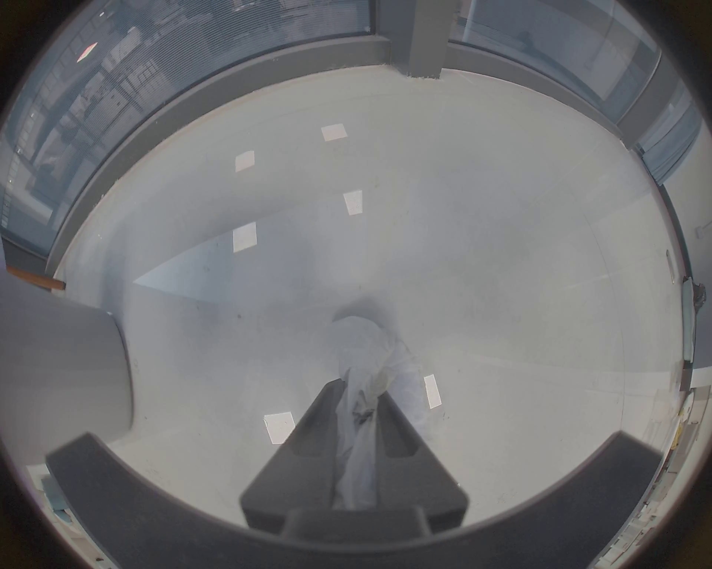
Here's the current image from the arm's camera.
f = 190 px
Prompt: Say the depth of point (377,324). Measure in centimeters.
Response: approx. 14.3 cm

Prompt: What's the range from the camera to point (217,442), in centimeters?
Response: approx. 12.2 cm

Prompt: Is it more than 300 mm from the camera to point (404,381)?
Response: no

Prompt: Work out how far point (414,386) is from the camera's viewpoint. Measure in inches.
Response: approx. 5.2 in

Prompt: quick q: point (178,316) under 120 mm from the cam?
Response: no

